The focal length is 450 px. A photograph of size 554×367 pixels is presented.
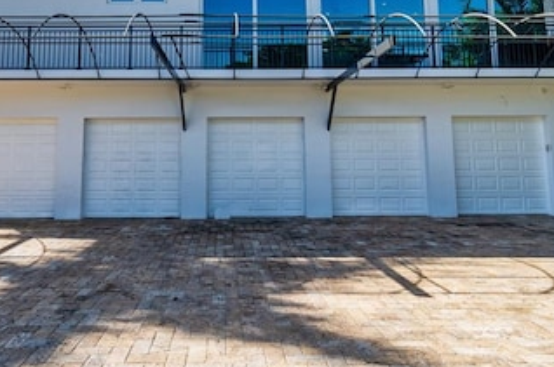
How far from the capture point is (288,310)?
4.80 metres

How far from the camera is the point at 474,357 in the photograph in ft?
12.6

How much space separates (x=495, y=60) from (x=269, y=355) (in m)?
9.74

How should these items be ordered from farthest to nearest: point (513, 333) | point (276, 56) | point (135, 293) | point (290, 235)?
point (276, 56), point (290, 235), point (135, 293), point (513, 333)

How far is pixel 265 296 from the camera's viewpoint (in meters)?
5.21

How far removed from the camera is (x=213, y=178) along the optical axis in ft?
34.6

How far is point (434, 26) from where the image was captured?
9.71m

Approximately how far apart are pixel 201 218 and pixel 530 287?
6553 millimetres

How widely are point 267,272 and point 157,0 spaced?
750 cm

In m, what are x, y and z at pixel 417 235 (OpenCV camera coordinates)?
(2.53, 0.86, 8.73)

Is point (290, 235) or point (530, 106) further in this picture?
point (530, 106)

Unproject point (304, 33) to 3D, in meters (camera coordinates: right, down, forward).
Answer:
(0.62, -3.64, 10.39)

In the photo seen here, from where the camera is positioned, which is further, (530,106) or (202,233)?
(530,106)

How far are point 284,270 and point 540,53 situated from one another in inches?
348

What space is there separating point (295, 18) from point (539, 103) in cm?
620

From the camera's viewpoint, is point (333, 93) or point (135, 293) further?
point (333, 93)

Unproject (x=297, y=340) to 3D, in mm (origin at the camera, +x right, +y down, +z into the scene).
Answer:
(143, 1266, 4068)

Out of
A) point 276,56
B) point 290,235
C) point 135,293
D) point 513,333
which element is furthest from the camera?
point 276,56

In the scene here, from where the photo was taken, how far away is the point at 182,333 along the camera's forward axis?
4.16 metres

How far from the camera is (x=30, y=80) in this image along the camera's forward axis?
9.57 metres

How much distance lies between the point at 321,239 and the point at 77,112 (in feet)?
20.5

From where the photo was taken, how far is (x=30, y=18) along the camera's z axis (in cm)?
956

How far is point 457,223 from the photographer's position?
10.0 meters
